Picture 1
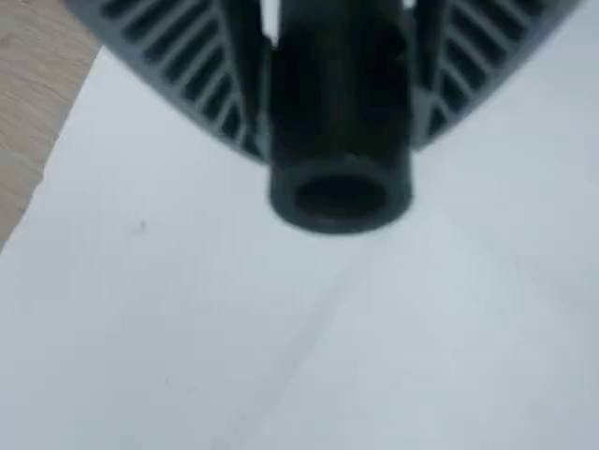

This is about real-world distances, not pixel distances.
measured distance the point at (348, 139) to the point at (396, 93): 1.4 cm
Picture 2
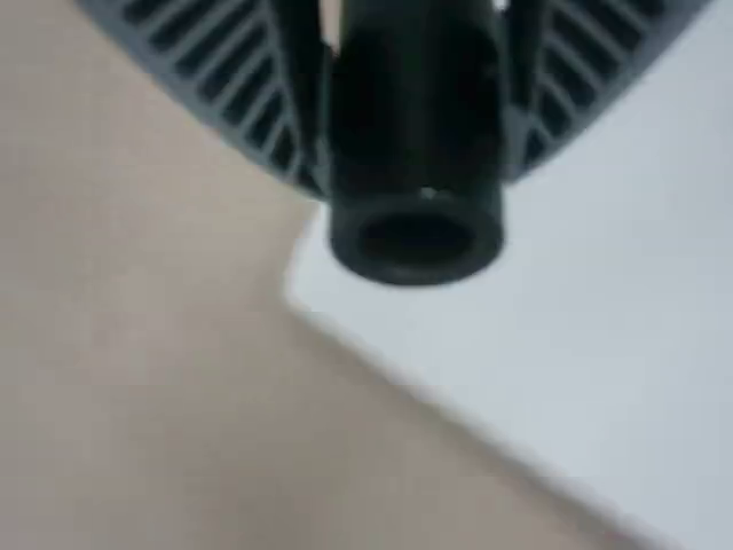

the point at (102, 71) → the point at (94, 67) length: 0.3 cm
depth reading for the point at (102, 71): 22.3 cm
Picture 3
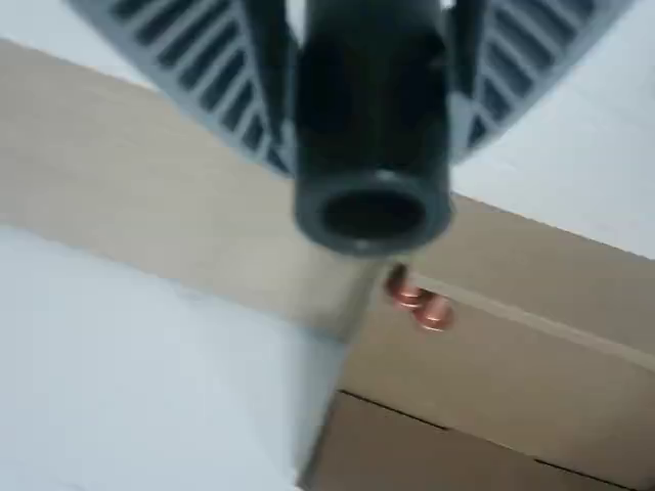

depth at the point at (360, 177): 10.0 cm
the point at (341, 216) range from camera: 11.6 cm
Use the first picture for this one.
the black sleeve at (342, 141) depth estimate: 7.7 cm
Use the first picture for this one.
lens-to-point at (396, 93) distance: 8.1 cm
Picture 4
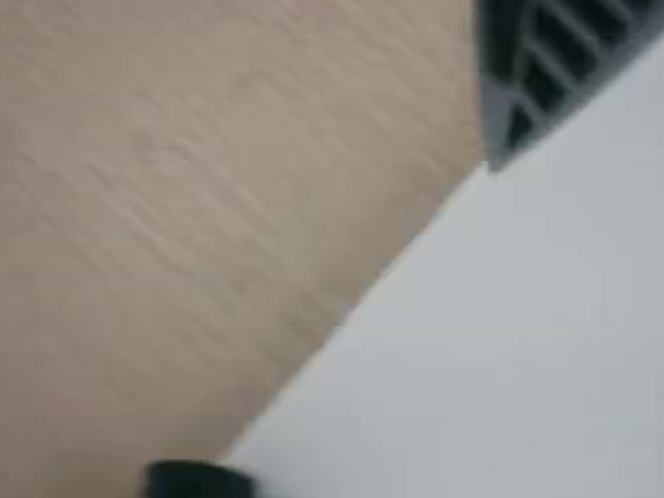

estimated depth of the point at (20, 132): 16.7 cm
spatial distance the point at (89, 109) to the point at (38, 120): 1.3 cm
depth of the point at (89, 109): 17.1 cm
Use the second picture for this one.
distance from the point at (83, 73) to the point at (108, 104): 1.5 cm
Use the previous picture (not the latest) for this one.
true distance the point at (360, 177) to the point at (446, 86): 3.0 cm
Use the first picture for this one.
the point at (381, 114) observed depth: 7.9 cm
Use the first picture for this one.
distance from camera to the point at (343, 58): 8.0 cm
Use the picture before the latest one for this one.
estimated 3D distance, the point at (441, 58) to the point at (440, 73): 0.4 cm
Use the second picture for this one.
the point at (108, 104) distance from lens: 22.4 cm
